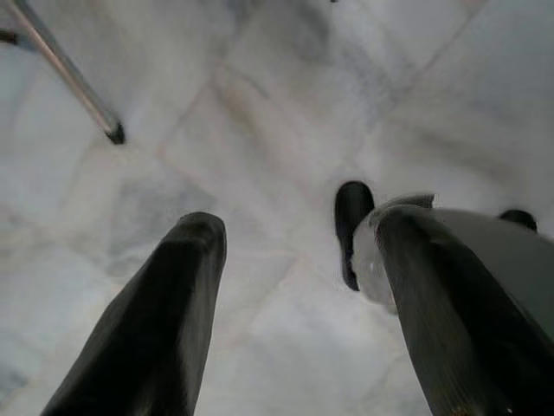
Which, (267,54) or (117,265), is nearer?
(267,54)

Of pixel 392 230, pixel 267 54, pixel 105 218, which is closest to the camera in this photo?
pixel 392 230

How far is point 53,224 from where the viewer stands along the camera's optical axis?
25.98 inches

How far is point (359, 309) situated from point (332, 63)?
1.439ft

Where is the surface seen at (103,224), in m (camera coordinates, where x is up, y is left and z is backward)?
(-0.029, 0.336, -0.654)

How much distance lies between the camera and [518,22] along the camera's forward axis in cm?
56.7

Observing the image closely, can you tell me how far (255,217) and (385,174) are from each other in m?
0.24

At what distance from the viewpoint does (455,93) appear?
58.7 centimetres

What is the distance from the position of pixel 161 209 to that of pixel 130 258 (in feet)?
0.38

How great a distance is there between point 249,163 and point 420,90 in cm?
31.4

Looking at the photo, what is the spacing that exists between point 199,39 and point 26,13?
0.25 meters

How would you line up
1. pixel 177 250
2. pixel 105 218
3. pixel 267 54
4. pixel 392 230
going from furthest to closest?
1. pixel 105 218
2. pixel 267 54
3. pixel 392 230
4. pixel 177 250

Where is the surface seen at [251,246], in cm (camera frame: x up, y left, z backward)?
(-6.9, 5.7, -64.4)

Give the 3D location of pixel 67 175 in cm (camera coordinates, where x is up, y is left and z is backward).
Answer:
(6.1, 39.7, -64.2)

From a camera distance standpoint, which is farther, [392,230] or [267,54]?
[267,54]

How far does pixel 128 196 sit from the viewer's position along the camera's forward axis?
643 millimetres

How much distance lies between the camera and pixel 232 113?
61.0cm

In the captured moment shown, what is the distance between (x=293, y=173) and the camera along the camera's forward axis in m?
0.62

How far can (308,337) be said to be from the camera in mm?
664

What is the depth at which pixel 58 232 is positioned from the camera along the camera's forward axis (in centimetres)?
66.2

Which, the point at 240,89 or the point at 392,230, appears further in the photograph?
the point at 240,89

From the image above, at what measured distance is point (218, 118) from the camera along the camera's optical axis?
61.3 centimetres

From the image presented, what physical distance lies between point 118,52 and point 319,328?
61.2cm
